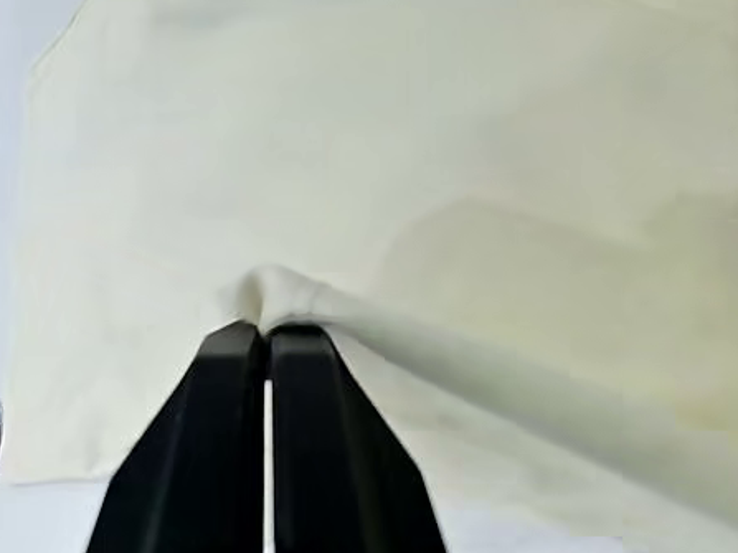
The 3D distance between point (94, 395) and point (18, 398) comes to 10.1 cm.
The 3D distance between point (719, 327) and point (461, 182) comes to 7.6 cm.
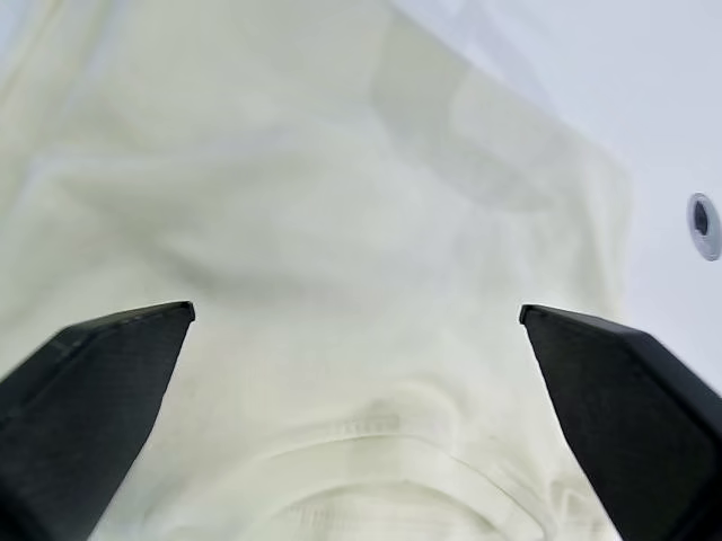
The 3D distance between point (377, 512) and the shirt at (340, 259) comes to 11.7 cm.
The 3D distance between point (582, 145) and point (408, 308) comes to 21.8 cm.
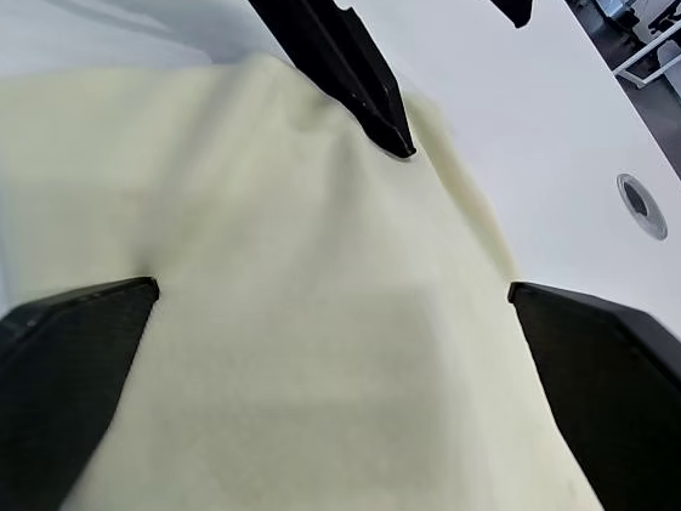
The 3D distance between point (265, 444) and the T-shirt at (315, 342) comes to 2.8 cm.
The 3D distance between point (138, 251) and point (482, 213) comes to 15.5 cm.
